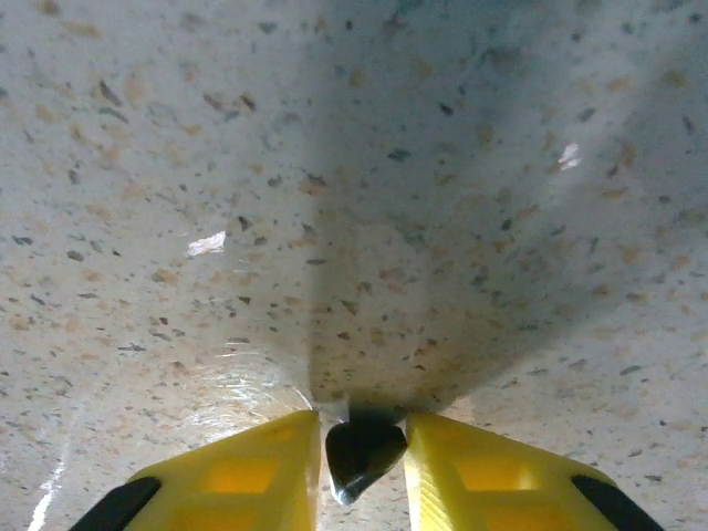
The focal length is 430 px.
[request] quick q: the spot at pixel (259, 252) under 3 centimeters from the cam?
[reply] No
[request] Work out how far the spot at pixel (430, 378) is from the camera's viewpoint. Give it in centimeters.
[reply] 8.0 centimeters
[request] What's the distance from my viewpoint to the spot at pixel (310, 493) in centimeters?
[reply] 7.5 centimeters
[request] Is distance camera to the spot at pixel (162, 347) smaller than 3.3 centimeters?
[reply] No
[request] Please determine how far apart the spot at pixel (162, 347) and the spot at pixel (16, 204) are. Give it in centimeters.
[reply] 3.3 centimeters
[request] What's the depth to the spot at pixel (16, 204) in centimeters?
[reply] 6.2 centimeters
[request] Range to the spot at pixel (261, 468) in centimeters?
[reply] 7.0 centimeters
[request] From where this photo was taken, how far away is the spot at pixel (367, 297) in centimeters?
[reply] 6.8 centimeters
